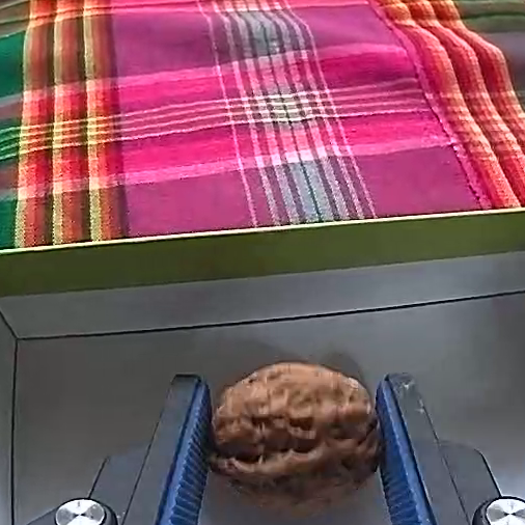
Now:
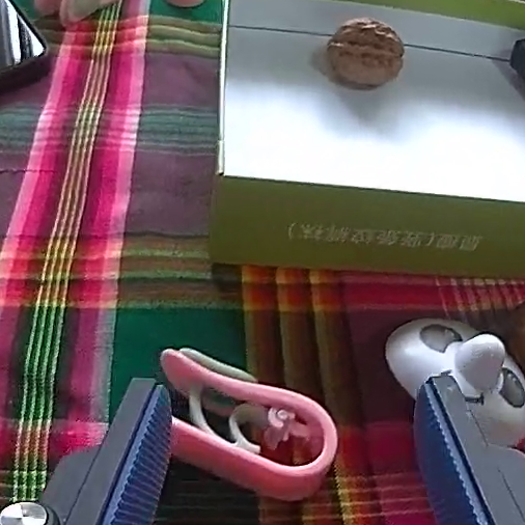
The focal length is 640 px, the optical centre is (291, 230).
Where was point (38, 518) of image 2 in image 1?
on the gripper
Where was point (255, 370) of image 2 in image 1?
out of view
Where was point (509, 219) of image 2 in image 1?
out of view
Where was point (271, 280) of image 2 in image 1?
out of view
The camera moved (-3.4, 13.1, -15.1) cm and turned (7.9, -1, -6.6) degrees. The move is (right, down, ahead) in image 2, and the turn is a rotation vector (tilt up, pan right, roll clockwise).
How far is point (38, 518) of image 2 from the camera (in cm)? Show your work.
In image 1: it moves with the camera, so can't triangulate
Estimated depth ≈ 7.6 cm
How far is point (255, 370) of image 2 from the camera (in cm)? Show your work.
In image 1: out of view, so can't triangulate
Estimated depth ≈ 17.0 cm
